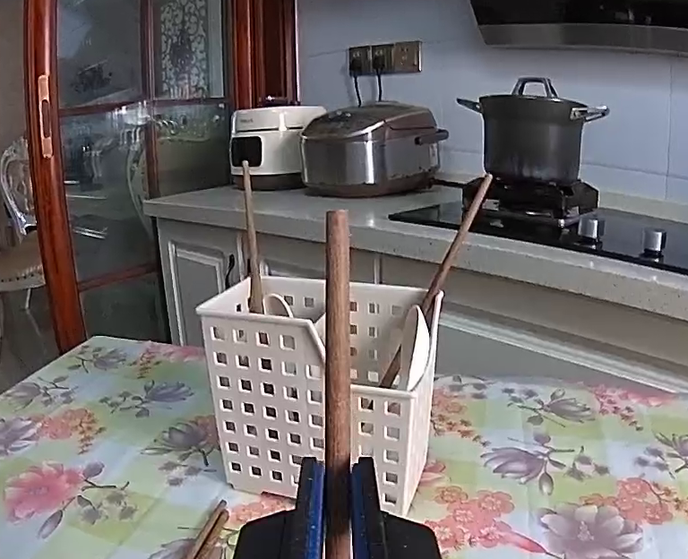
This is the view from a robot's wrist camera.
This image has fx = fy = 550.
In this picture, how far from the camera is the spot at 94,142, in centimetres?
~143.8 cm

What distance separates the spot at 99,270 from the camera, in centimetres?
~153.2 cm

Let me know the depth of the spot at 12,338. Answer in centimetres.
~266.9 cm

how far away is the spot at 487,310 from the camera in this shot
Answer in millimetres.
~817 mm

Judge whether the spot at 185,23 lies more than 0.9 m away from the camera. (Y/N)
Y

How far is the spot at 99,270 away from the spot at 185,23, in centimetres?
~81.6 cm

